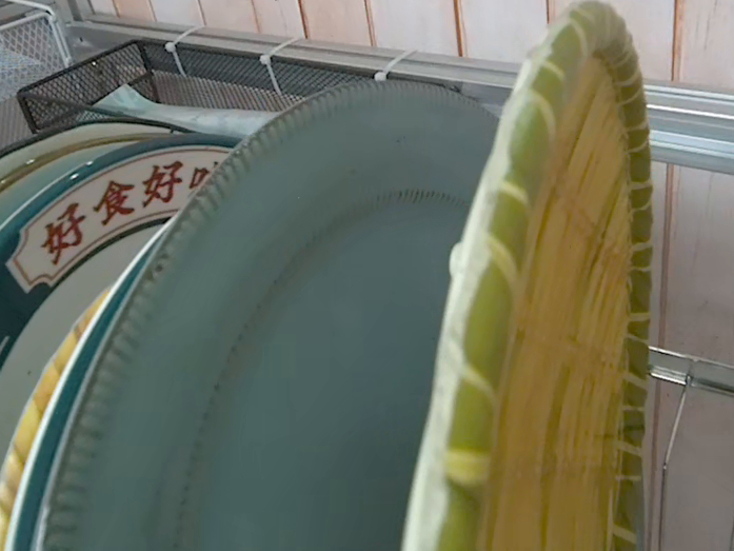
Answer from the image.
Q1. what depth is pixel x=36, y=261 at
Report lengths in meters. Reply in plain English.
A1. The camera is separated from pixel x=36, y=261 by 0.205 m.

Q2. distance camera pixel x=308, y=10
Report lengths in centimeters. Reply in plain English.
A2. Pixel x=308, y=10 sits 51.8 cm from the camera.

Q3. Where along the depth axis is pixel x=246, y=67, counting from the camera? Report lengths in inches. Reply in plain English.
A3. In this image, the depth of pixel x=246, y=67 is roughly 20.4 in.

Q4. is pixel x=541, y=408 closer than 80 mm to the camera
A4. no

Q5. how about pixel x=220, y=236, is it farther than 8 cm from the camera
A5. yes

